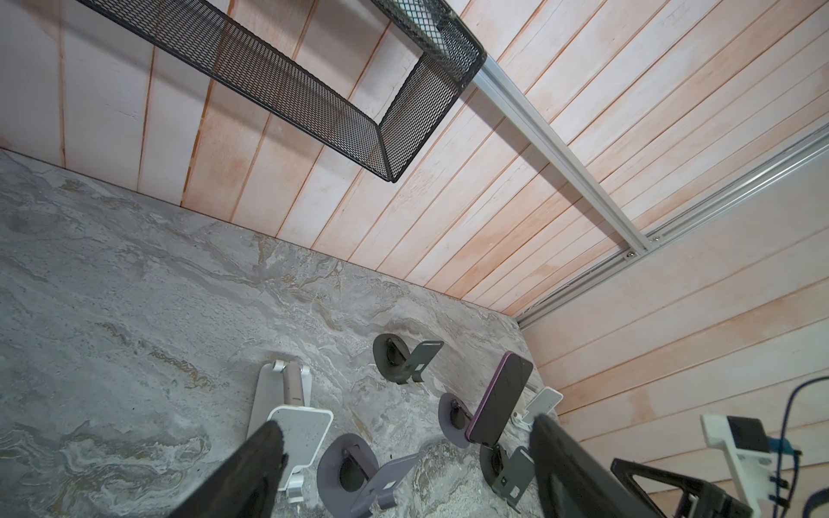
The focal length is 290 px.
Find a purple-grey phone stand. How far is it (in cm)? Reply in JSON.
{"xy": [352, 481], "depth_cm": 35.6}
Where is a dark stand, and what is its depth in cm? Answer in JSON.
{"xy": [393, 351], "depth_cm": 51.0}
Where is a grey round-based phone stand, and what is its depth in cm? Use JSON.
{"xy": [453, 412], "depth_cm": 52.3}
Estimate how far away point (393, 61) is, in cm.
36.2
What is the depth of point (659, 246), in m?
0.722
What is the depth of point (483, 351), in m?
0.700
